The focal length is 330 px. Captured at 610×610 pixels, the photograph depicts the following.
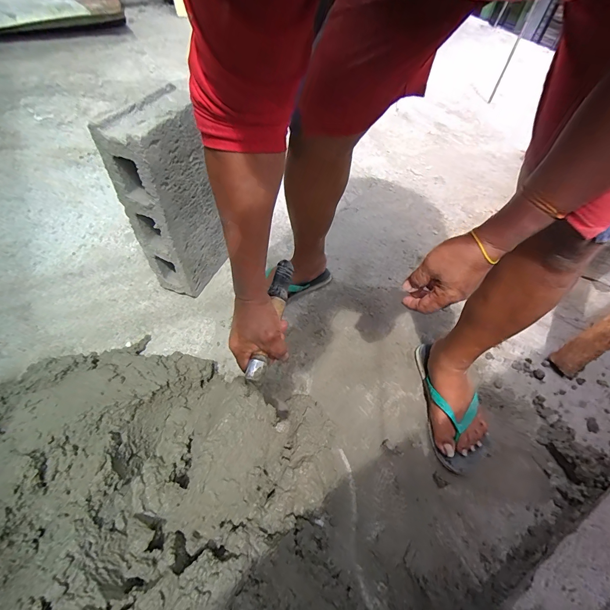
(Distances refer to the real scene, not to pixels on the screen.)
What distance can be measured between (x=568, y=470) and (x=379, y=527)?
0.378 meters

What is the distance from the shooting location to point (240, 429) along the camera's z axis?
0.411 meters

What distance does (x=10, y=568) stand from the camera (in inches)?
17.43

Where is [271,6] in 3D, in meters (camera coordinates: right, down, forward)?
(-0.024, -0.216, 0.241)

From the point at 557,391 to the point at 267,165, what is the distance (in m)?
0.775

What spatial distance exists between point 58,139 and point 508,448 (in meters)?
1.622

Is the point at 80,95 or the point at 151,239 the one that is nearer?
the point at 151,239

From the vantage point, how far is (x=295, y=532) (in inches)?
20.34

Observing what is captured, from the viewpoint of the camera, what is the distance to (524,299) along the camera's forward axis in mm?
467

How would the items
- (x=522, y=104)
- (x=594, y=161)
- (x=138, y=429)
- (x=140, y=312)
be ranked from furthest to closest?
1. (x=522, y=104)
2. (x=140, y=312)
3. (x=138, y=429)
4. (x=594, y=161)

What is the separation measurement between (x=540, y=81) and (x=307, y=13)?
1871mm

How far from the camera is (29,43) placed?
1559mm

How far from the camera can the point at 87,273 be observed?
847mm

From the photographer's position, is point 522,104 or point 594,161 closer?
point 594,161

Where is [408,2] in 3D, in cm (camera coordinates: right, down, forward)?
(12.1, -35.3, 39.0)

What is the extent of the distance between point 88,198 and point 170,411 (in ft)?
2.533

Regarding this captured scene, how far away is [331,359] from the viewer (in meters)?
0.742

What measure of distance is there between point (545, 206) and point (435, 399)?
43.0 centimetres

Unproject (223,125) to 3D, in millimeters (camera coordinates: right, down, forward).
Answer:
(-82, -180, 335)

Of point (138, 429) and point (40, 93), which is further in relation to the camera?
point (40, 93)

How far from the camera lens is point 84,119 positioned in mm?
1269

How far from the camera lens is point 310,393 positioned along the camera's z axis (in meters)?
0.692

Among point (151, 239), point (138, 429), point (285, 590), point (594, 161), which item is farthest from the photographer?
point (151, 239)
